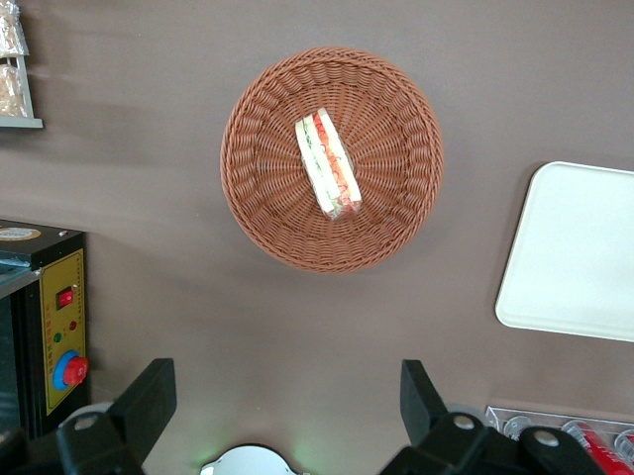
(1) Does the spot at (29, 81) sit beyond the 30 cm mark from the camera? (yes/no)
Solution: yes
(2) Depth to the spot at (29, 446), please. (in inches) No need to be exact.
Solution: 4
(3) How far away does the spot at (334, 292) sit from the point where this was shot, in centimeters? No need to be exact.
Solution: 61
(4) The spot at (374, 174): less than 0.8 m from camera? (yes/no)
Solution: yes
